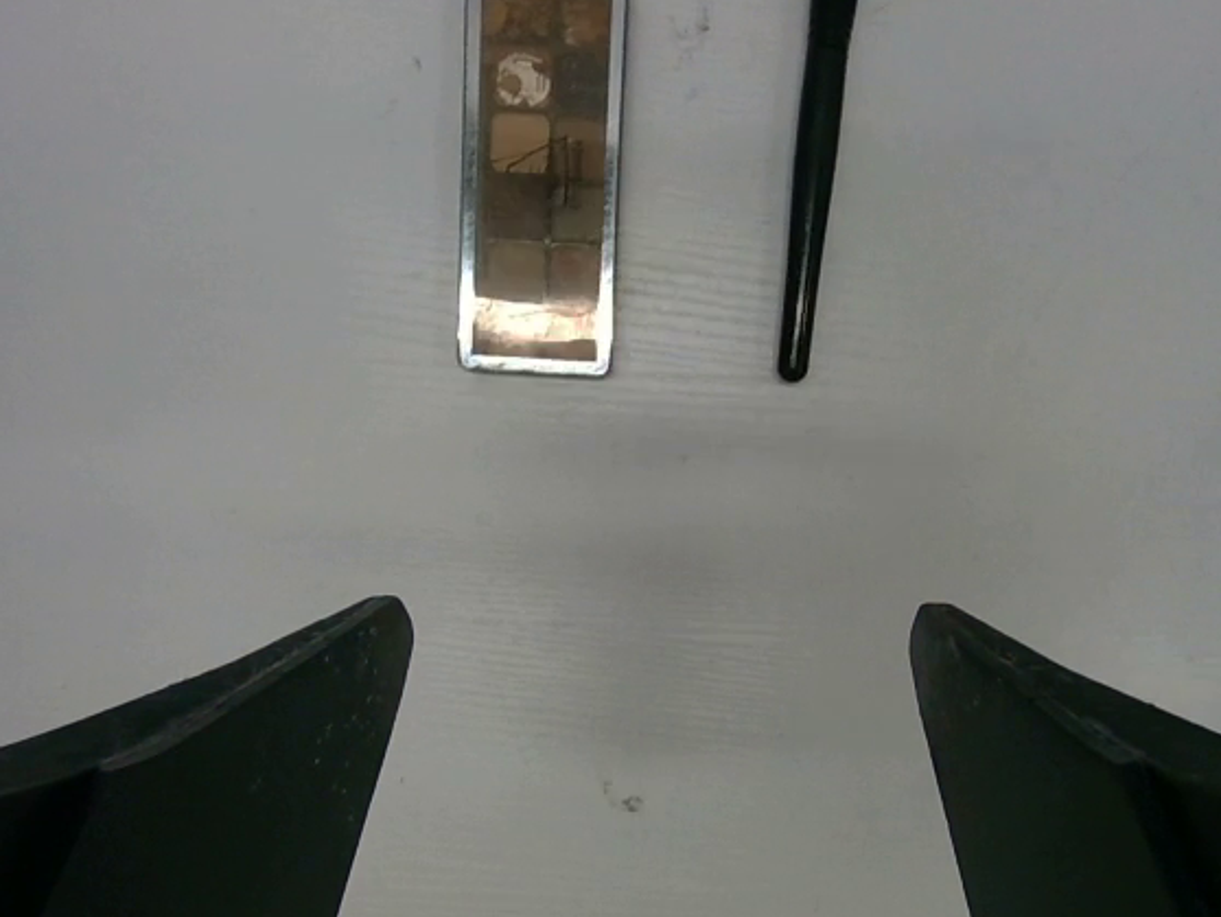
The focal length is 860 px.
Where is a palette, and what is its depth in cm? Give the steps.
Location: (545, 180)
Edge pixels: (463, 176), (618, 179)
Apparent size = √((618 − 463)² + (179 − 176)²) = 155 px
Physical size ≈ 5.1 cm
Depth = focal length × physical size ÷ apparent size = 860 × 5.1 ÷ 155 = 28.3 cm
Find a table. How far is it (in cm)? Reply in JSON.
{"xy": [701, 859], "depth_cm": 32.0}
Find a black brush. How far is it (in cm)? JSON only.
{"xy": [815, 200], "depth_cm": 28.2}
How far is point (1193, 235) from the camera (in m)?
0.298
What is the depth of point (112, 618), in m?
0.298
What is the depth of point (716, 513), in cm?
30.3
